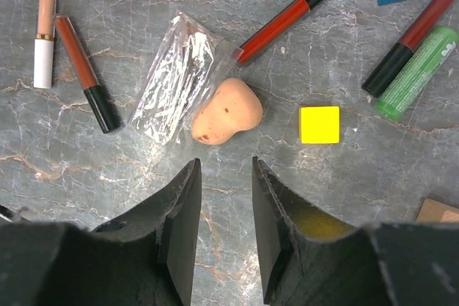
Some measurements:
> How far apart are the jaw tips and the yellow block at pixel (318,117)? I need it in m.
The distance from the fingertips to the yellow block at pixel (318,117) is 0.093 meters.
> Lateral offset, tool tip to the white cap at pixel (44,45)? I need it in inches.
I need to move sideways to line up with the white cap at pixel (44,45), and the move is 5.9 inches to the left.
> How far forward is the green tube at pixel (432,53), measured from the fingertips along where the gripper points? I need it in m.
The approach-axis offset between the TCP and the green tube at pixel (432,53) is 0.090 meters.
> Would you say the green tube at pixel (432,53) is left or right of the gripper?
To center on the green tube at pixel (432,53), the arm must translate right.
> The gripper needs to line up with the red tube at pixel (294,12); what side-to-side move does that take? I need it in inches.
To be in line with the red tube at pixel (294,12), the fingertips should slide 1.9 inches to the right.
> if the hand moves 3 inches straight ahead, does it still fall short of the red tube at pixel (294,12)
yes
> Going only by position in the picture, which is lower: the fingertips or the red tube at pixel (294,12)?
The fingertips are lower in the picture.
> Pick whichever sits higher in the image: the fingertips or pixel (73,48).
Pixel (73,48) is higher in the image.
